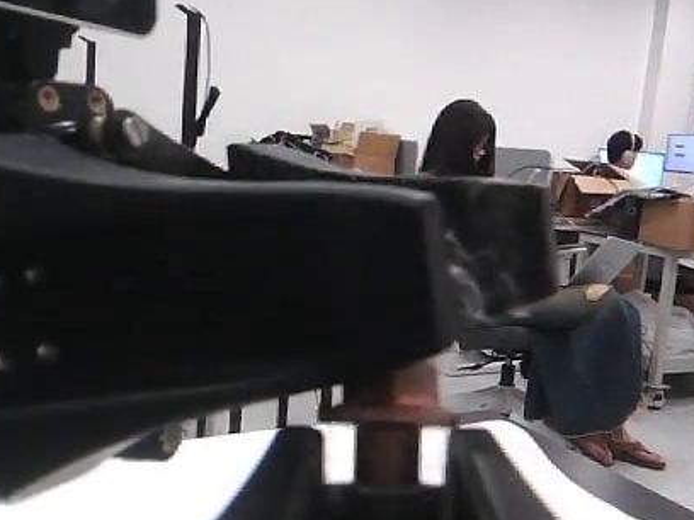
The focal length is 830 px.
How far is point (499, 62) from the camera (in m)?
5.525
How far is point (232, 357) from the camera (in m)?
0.114
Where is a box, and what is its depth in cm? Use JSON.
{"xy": [682, 225], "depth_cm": 349.2}
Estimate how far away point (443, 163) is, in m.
3.181
